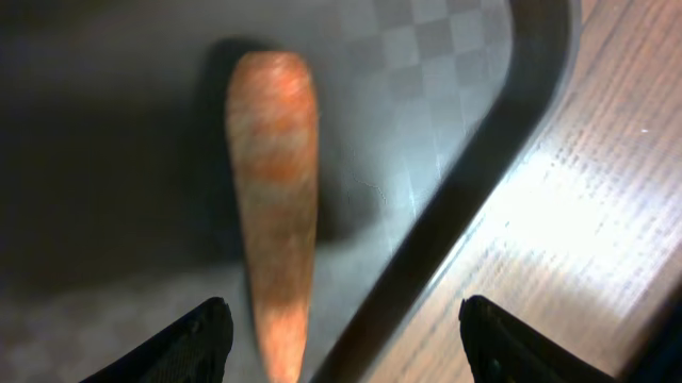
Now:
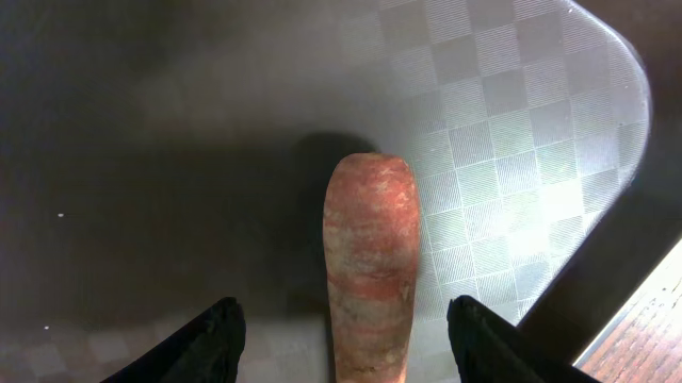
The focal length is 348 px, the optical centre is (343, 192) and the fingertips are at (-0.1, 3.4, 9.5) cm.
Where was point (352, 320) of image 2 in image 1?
[256, 206]
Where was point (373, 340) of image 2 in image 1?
[276, 223]
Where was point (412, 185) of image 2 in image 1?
[307, 77]
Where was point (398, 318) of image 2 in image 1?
[298, 202]
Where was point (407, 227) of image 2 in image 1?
[301, 113]
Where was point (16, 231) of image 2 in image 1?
out of view
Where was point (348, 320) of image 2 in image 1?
[253, 207]
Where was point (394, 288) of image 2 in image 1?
[293, 171]
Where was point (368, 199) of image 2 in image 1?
[263, 84]
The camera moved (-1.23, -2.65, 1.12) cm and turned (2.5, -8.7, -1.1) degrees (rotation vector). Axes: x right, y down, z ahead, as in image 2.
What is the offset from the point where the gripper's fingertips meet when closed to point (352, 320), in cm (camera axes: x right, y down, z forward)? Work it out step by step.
Match in image 1: (256, 206)
Lens distortion: small
Without the rotation = (256, 206) rotated by (-2.5, 8.7, 1.1) degrees = (310, 220)
Parallax in y = 220 - 320 = -100 px
Pixels from centre = 220 - 192 = 28 px
Depth = (focal length * move down - pixels from centre * move ahead) / parallax = (348 * (-2.65) - 28 * 1.12) / (-100) = (-922.2 - 31.36) / (-100) = -953.56 / (-100) = 9.5 cm
Right of the camera = (x - centre x) * depth / focal length = (352 - 343) * 9.5 / 348 = 0.2 cm
Down from the camera = (y - centre y) * depth / focal length = (320 - 192) * 9.5 / 348 = 3.5 cm
Offset = (right, down, depth) - fingertips = (0.2, 3.5, 9.5) - (-0.1, 3.4, 9.5) = (0.3, 0.1, 0.0) cm
Between the fingers? yes
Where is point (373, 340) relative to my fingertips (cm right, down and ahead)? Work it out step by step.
Match in image 1: (276, 223)
Lens distortion: small
Without the rotation = (276, 223) rotated by (-2.5, 8.7, 1.1) degrees = (329, 237)
Parallax in y = 237 - 340 = -103 px
Pixels from centre = 237 - 192 = 45 px
Depth = (focal length * move down - pixels from centre * move ahead) / parallax = (348 * (-2.65) - 45 * 1.12) / (-103) = (-922.2 - 50.4) / (-103) = -972.6 / (-103) = 9.4 cm
Right of the camera = (x - centre x) * depth / focal length = (373 - 343) * 9.4 / 348 = 0.8 cm
Down from the camera = (y - centre y) * depth / focal length = (340 - 192) * 9.4 / 348 = 4.0 cm
Offset = (right, down, depth) - fingertips = (0.8, 4.0, 9.4) - (-0.1, 3.4, 9.5) = (0.9, 0.6, -0.1) cm
Between the fingers? yes
